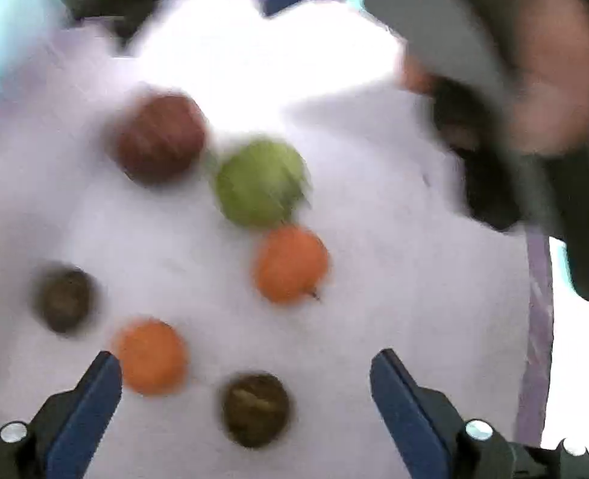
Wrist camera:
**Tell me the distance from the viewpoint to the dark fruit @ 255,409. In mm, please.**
175 millimeters.

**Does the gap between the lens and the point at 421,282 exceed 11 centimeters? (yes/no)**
Yes.

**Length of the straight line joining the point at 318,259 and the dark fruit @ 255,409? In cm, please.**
9 centimeters.

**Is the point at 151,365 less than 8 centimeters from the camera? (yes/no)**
No.

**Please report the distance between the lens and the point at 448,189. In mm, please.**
272 millimeters.

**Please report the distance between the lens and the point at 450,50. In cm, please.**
8 centimeters.

